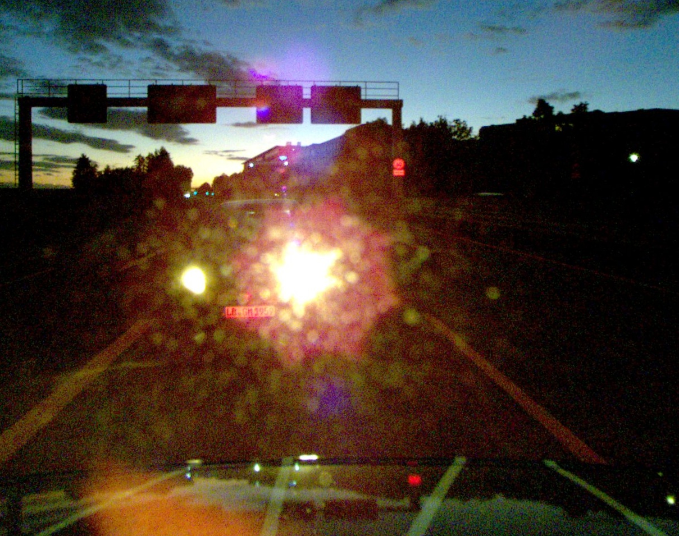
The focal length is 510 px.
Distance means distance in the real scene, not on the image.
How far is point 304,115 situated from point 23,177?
53.7 feet

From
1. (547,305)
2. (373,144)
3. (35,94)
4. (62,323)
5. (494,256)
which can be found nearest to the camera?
(62,323)

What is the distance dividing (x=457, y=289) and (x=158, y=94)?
24340mm

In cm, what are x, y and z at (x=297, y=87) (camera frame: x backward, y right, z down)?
(-2912, -244, -1058)

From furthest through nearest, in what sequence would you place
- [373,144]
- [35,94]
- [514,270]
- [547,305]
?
[373,144] → [35,94] → [514,270] → [547,305]

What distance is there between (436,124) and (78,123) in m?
44.8

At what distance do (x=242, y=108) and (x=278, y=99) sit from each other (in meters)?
2.24

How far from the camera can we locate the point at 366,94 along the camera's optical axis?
1133 inches

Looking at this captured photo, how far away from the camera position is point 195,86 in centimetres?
2825

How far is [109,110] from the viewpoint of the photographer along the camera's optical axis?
2786 centimetres

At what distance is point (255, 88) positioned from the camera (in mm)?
27893

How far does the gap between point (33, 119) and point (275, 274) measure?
28.7 m

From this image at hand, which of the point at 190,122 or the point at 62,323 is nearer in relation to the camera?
the point at 62,323

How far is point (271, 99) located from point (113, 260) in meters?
17.4

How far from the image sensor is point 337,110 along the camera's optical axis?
96.7 feet

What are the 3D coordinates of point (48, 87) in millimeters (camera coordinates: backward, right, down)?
(-26331, -16319, -9976)

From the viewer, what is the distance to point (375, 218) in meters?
28.1

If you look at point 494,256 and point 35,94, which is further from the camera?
point 35,94

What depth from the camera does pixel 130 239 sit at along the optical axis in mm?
20855

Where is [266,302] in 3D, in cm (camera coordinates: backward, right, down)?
(-496, -70, 33)

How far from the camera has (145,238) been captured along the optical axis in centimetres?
2114

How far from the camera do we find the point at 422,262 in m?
11.9

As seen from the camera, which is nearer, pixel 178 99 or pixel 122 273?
pixel 122 273
